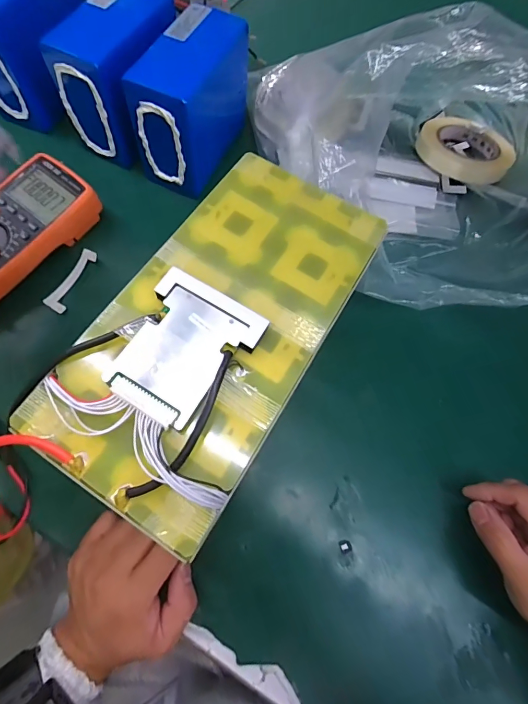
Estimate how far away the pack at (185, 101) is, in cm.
45.8
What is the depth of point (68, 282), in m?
0.44
